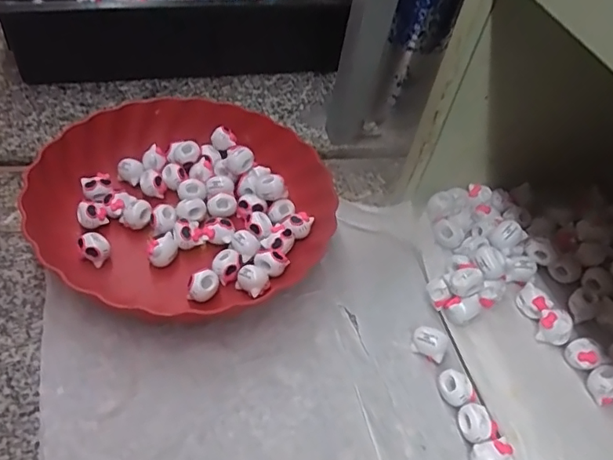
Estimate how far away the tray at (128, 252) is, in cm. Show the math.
Opposite edges: (18, 204), (338, 204)
Actual size ≈ 27.4 cm
Apparent size = 338 − 18 = 320 px
Focal length ≈ 540 px
Depth = focal length × actual size / apparent size = 540 × 27.4 / 320 = 46.2 cm
